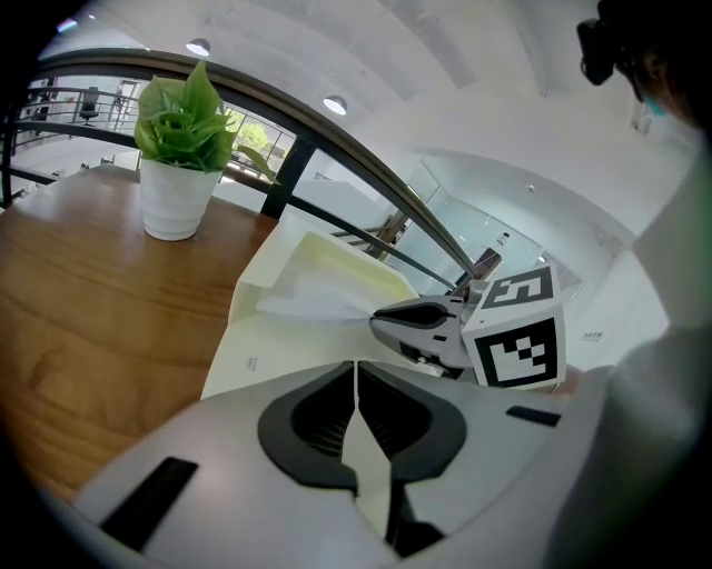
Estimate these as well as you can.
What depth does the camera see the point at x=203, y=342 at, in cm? ~10.7 cm
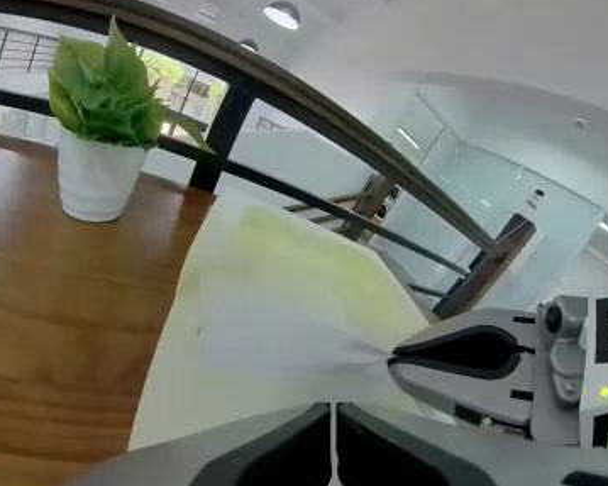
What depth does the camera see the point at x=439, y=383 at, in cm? ~13.4 cm
